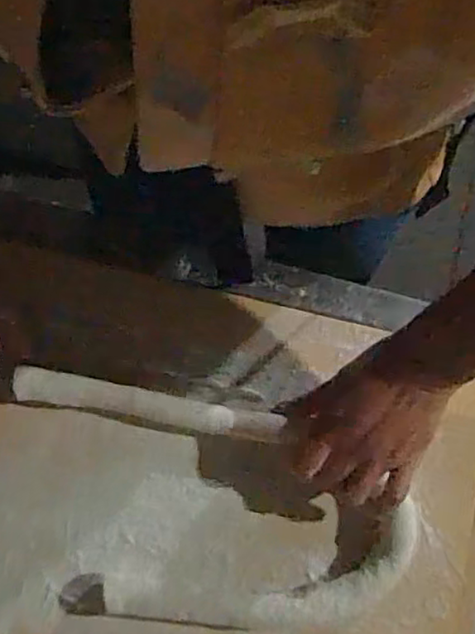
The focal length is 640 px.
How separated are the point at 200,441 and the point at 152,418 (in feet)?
0.144

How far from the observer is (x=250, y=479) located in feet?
1.712

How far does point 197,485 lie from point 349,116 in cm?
36.9

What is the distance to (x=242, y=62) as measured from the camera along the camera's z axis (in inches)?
7.88

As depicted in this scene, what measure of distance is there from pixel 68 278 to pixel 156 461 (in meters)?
0.178

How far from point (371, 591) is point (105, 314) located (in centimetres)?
30.7

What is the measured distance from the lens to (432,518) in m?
0.525

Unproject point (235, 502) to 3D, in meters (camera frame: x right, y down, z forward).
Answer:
(-0.003, 0.150, 0.519)

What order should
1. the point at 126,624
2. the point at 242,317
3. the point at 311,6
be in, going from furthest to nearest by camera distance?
1. the point at 242,317
2. the point at 126,624
3. the point at 311,6

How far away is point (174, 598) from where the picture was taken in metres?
0.494

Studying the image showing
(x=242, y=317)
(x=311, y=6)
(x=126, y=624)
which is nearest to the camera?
(x=311, y=6)

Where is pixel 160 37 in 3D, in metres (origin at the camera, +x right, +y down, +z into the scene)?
(-0.023, -0.081, 0.189)

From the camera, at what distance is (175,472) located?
1.711 feet

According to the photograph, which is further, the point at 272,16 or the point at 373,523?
the point at 373,523

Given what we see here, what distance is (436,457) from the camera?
538mm

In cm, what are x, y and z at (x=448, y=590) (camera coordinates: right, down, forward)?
(16.2, 21.2, 51.0)

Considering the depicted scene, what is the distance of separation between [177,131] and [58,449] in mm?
364

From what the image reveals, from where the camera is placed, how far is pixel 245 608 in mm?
496

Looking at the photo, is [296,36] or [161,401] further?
[161,401]

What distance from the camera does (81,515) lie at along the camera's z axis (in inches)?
19.96

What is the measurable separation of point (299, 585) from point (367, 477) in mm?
110

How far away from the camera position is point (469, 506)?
52.8 centimetres

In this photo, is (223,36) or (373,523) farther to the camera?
(373,523)
